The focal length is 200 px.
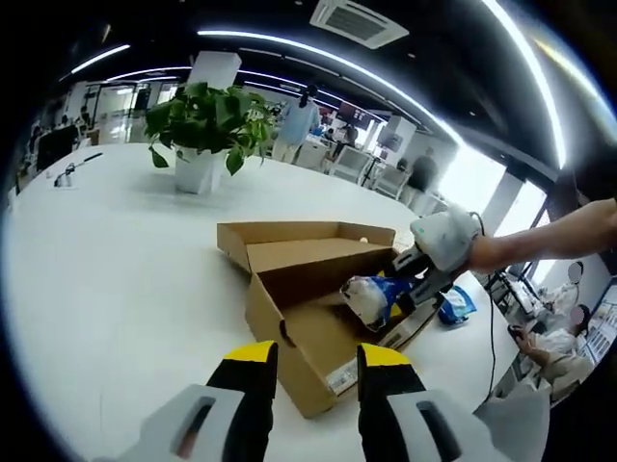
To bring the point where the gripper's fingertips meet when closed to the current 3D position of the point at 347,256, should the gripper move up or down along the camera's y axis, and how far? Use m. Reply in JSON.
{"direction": "up", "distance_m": 0.041}

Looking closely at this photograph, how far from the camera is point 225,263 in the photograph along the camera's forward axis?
1.043ft

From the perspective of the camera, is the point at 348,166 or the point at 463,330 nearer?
the point at 463,330

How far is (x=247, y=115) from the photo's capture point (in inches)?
16.29

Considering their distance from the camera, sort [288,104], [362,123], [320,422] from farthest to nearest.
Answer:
[362,123] → [288,104] → [320,422]

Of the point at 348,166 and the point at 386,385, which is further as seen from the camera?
the point at 348,166

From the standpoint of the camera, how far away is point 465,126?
3.04 m

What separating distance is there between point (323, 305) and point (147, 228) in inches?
14.65

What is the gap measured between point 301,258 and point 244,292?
0.10 m

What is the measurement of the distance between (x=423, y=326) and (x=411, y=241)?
21.61 inches

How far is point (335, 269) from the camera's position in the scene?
0.999 ft

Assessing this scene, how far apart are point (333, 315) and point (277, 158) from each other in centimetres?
274.0

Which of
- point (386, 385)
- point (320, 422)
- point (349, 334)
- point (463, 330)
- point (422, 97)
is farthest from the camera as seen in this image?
point (422, 97)

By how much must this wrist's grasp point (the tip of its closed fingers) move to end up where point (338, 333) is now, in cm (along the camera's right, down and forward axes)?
(3.4, 7.5, 16.2)

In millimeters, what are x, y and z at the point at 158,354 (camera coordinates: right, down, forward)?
(-185, 121, 157)

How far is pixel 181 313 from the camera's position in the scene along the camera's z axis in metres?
0.21

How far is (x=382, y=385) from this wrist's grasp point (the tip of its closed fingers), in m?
0.07

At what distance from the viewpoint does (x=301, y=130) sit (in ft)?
7.71

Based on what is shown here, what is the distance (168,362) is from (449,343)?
0.51 metres

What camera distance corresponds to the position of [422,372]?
271mm

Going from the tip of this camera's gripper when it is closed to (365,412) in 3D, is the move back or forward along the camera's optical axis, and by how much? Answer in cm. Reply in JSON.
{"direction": "back", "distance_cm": 6.4}

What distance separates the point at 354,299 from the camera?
0.29 metres

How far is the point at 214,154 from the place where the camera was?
39.9 cm

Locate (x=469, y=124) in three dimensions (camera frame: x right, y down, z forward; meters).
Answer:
(3.339, -2.765, 2.862)

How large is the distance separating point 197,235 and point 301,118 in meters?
2.53

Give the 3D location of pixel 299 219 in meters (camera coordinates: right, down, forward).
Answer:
(-0.050, -0.081, 0.537)

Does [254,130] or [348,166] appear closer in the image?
[254,130]
